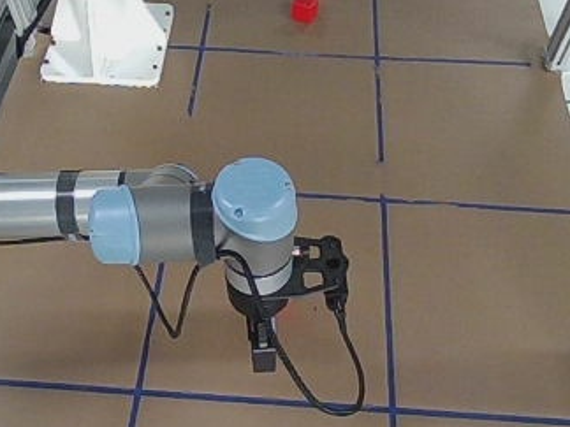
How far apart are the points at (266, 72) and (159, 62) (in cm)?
23.9
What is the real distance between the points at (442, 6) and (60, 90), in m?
0.923
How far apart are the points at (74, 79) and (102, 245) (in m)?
0.908
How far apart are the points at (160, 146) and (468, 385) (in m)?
0.728
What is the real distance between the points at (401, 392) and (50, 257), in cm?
64.9
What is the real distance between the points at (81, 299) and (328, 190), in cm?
49.8
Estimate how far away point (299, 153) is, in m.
1.305
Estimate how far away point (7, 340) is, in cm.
107.8
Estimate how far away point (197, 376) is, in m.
1.038
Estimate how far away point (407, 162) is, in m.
1.298
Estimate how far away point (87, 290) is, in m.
1.125
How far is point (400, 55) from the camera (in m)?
1.475
